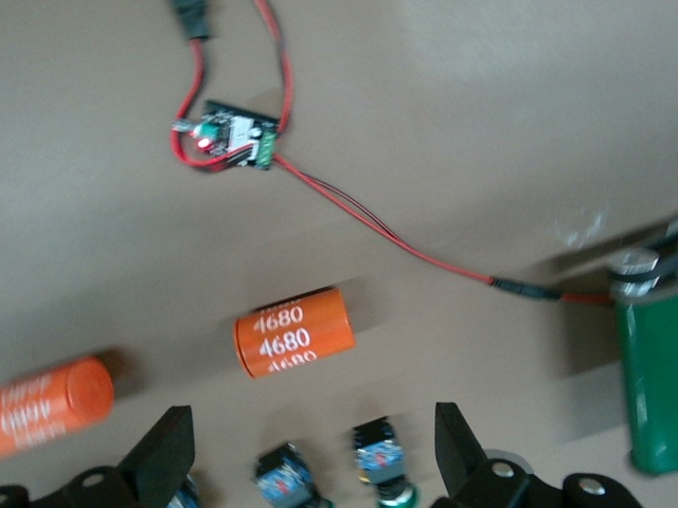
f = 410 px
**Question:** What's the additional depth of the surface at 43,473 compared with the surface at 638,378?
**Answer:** 2.1 in

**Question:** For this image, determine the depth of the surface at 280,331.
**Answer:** 11.0 in

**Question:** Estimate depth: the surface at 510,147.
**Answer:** 11.6 in

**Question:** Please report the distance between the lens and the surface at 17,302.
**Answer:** 11.7 in

